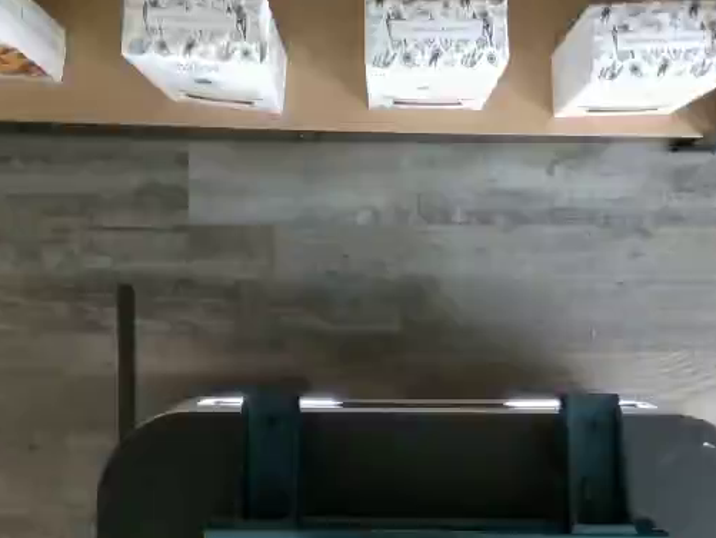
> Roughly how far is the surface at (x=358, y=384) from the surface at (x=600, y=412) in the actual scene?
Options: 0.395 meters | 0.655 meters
0.395 meters
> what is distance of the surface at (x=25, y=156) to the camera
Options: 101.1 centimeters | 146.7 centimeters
101.1 centimeters
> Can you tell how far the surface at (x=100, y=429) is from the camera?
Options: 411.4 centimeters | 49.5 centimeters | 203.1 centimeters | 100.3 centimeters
100.3 centimeters
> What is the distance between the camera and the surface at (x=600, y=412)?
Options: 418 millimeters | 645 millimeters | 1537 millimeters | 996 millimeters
645 millimeters
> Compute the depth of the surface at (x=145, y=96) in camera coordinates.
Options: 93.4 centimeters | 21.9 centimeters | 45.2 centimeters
93.4 centimeters
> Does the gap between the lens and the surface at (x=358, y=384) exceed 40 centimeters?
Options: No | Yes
Yes
